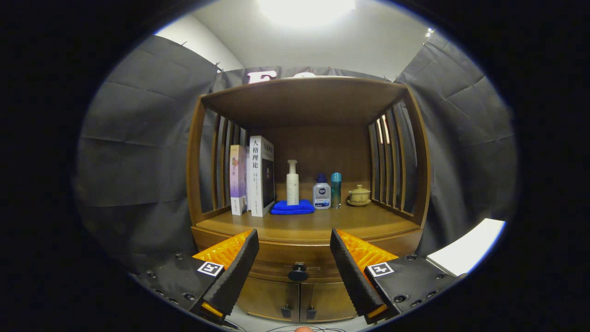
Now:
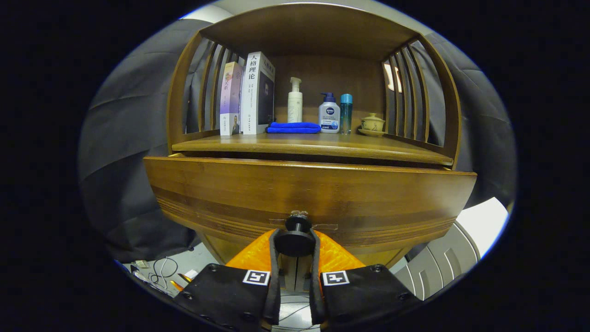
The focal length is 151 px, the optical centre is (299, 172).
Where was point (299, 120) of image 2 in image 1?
[297, 200]
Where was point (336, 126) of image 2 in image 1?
[328, 203]
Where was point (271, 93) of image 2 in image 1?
[271, 173]
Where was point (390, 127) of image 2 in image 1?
[375, 193]
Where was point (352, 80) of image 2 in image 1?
[341, 151]
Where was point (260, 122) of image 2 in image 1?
[264, 205]
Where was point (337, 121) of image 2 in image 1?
[328, 199]
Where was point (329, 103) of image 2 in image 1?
[321, 183]
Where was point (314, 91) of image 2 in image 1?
[308, 166]
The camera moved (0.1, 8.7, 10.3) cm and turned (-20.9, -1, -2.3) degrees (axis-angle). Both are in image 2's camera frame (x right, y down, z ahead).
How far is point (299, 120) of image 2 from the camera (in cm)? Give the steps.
Match in image 1: (297, 200)
Lens distortion: too large to triangulate
Depth by eye ≈ 40.8 cm
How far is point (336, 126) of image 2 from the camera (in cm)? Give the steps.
Match in image 1: (328, 203)
Lens distortion: too large to triangulate
Depth by eye ≈ 40.1 cm
